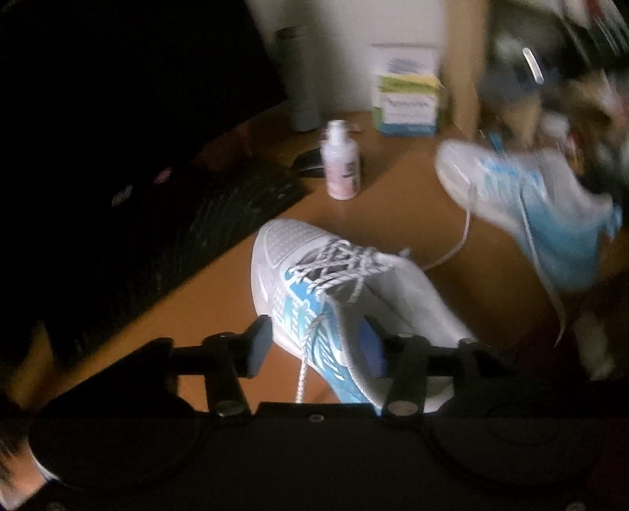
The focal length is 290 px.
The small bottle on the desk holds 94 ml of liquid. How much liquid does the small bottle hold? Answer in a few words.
94 ml

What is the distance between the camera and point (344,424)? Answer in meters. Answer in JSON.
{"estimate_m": 0.056}

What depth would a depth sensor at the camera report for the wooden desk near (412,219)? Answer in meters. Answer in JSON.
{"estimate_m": 0.353}

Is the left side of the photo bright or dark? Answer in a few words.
Very dark

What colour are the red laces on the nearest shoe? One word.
White

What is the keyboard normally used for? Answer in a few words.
Typing on a computer

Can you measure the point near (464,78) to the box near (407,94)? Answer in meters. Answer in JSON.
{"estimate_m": 0.130}

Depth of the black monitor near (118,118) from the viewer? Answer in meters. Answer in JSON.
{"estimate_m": 0.237}

